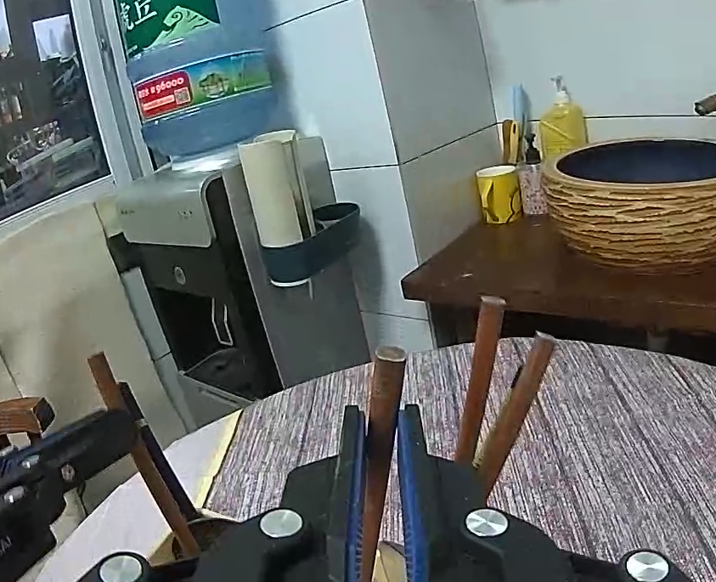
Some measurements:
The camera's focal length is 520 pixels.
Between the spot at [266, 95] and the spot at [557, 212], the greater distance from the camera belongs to the spot at [266, 95].
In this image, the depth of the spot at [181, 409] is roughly 43.8 in.
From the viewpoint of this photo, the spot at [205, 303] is 39.3 in away.
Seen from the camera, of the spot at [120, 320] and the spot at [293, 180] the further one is the spot at [120, 320].
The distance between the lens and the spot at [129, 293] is 39.5 in.
